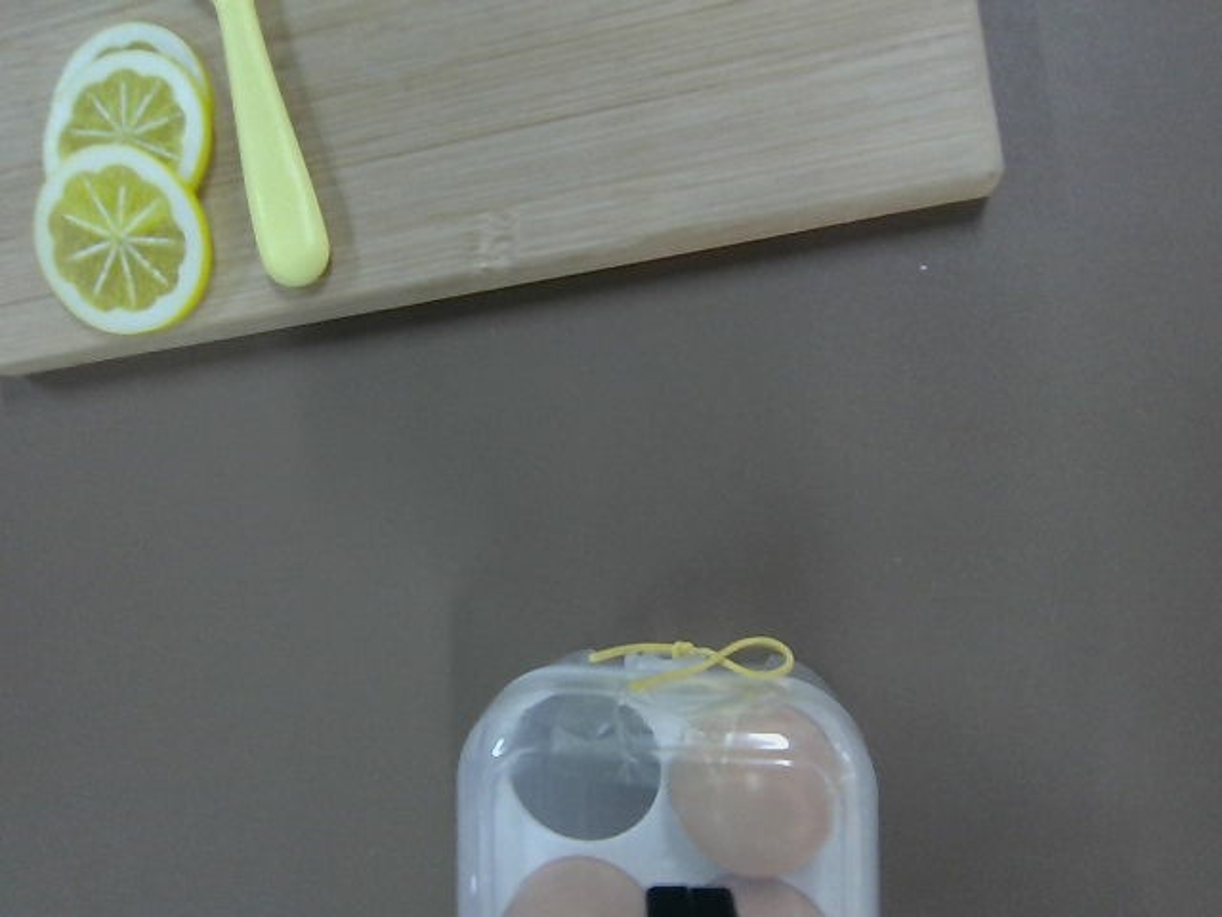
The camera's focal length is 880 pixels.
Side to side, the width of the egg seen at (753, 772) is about 4 centimeters.
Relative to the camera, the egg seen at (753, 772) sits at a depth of 21 centimeters.
